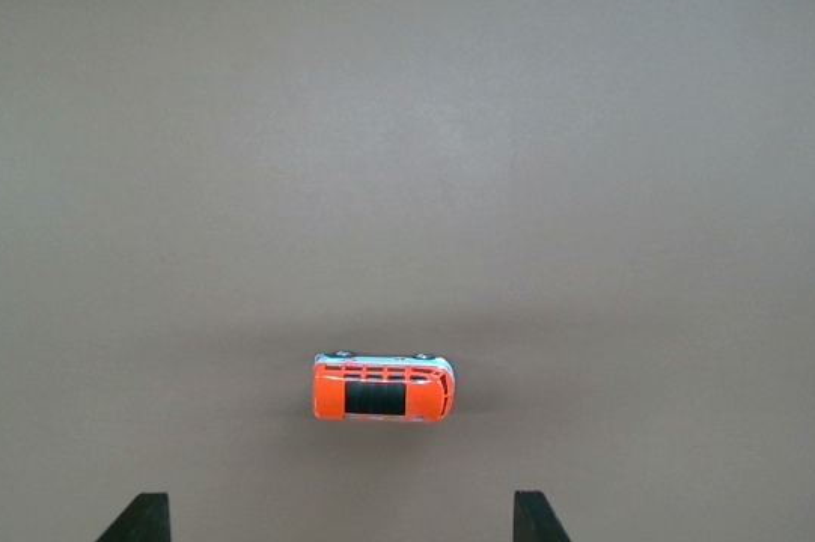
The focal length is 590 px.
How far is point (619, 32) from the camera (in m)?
0.50
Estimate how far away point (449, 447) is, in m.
0.54
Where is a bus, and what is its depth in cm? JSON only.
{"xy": [381, 390], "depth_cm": 48.1}
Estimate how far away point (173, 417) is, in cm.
54.9
